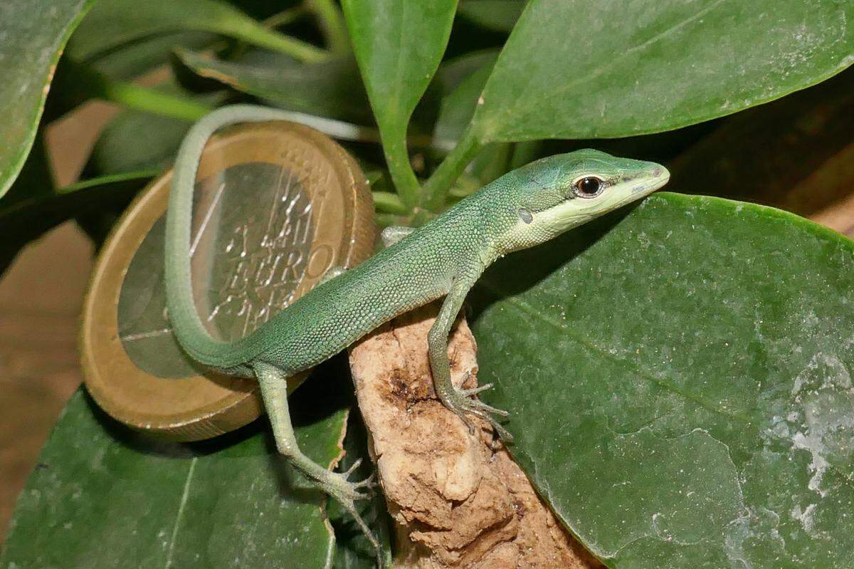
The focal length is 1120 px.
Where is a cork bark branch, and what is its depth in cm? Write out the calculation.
Location: (447, 462)
Endpoints: (371, 334), (512, 567)
Span in pixels = sqrt((512 - 371)^2 + (567 - 334)^2) = 272 px
Real span: about 1.6 cm
Distance from the camera = focal length * real span / span in pixels = 1120 * 1.6 / 272 = 6.6 cm
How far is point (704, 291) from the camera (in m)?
0.06
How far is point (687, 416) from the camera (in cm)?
6.2
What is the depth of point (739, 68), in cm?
6.3
